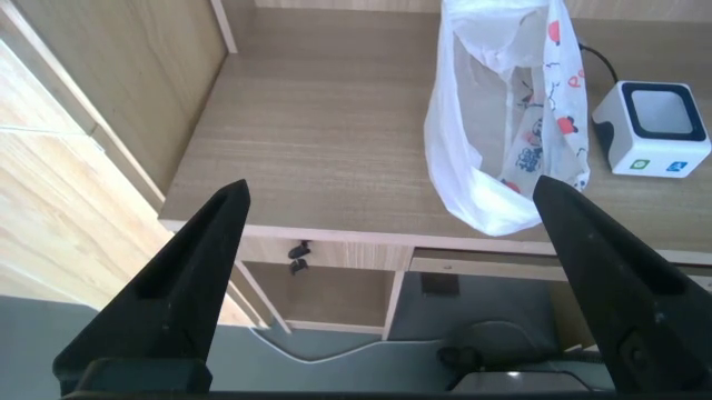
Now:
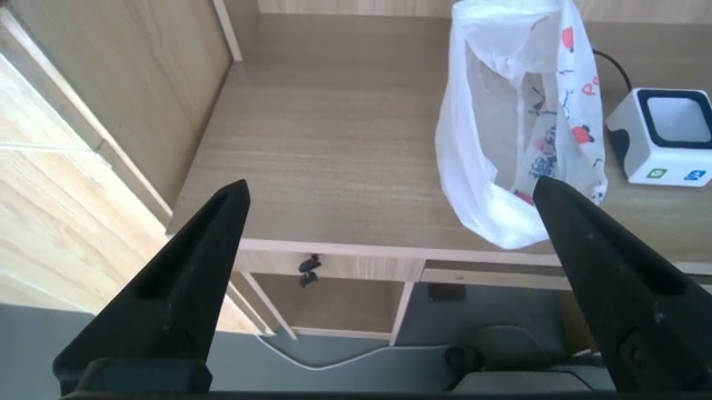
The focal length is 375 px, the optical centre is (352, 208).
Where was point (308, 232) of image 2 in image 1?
[298, 218]
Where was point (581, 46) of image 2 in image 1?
[567, 39]
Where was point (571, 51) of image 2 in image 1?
[557, 44]
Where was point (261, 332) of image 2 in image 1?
[255, 325]
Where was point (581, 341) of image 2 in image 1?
[572, 336]
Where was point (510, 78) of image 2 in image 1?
[499, 72]
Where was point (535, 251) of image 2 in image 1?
[522, 239]
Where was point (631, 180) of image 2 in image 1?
[615, 171]
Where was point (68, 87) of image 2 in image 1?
[61, 69]
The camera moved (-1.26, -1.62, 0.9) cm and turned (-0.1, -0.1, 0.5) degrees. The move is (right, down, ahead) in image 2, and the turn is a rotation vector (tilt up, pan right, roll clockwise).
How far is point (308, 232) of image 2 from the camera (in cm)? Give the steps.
Match in image 1: (298, 218)
Lens distortion: small
Without the rotation = (298, 218) rotated by (0.1, 0.1, -0.5) degrees = (299, 218)
Disparity in y = 218 - 232 = -14 px
Pixels from centre = 218 - 208 = 10 px
Depth = (focal length * move down - pixels from centre * move ahead) / disparity = (375 * (-1.62) - 10 * 0.9) / (-14) = (-607.5 - 9) / (-14) = -616.5 / (-14) = 44.0 cm
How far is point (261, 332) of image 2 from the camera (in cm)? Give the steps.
Match in image 1: (255, 325)
Lens distortion: small
Without the rotation = (255, 325) rotated by (0.1, 0.1, -0.5) degrees = (257, 325)
Disparity in y = 325 - 332 = -7 px, too small to triangulate
Estimated depth: about 96.9 cm
